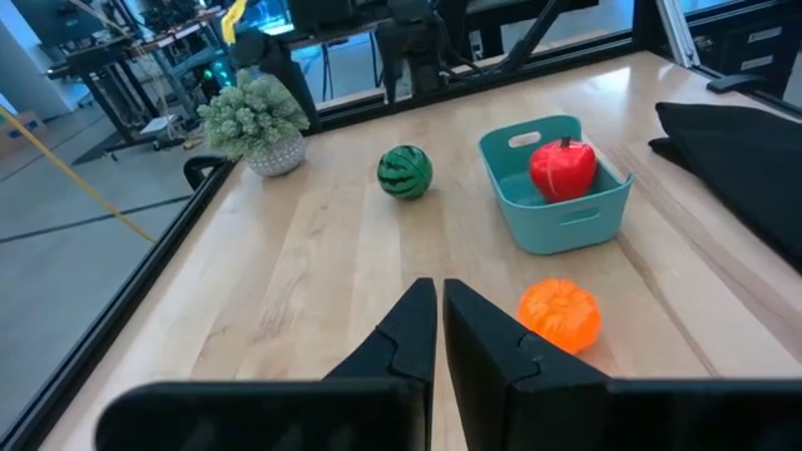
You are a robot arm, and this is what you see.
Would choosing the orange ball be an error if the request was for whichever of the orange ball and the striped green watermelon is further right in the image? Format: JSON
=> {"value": "no"}
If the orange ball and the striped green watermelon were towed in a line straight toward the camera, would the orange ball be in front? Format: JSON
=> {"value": "yes"}
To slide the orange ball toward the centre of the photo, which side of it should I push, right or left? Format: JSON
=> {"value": "right"}
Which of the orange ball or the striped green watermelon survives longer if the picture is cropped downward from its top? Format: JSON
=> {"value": "the orange ball"}
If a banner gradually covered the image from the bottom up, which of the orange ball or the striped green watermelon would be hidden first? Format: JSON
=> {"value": "the orange ball"}
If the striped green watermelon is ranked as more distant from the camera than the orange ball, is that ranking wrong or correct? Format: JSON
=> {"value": "correct"}
